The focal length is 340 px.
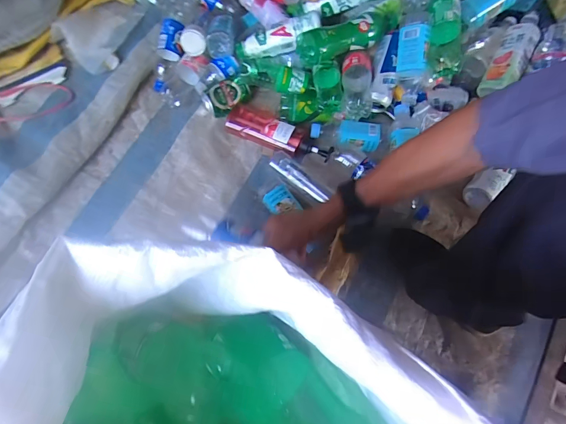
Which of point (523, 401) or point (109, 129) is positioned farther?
point (109, 129)

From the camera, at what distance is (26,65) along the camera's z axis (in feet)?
2.945

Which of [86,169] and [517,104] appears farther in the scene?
[86,169]

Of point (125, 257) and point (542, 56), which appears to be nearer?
point (125, 257)

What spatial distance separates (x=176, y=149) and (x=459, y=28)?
67.4 centimetres

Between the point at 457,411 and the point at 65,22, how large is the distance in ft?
3.559

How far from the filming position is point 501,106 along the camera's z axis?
33.7 cm

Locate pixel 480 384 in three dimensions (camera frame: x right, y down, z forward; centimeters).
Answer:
(36.0, 31.5, 63.9)

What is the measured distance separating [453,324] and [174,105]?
781 millimetres

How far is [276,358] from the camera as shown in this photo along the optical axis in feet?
1.268

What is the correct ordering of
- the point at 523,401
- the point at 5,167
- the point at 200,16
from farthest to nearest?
the point at 200,16
the point at 5,167
the point at 523,401

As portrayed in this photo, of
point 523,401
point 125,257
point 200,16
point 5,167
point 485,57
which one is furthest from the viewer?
point 200,16

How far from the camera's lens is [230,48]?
0.803 metres

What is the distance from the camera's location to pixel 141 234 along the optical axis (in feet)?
2.398

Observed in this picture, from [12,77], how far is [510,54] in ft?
3.834

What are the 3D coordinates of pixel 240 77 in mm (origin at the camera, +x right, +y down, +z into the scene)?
(-102, -317, 815)

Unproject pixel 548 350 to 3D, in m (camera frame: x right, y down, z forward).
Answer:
(0.485, 0.254, 0.647)

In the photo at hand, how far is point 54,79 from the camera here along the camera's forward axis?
850 mm

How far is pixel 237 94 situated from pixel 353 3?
33.5 centimetres

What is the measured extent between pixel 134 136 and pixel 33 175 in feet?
0.763

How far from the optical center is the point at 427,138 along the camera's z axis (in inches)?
15.65

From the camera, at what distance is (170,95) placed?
0.806m

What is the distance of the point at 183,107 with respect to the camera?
86.0 centimetres
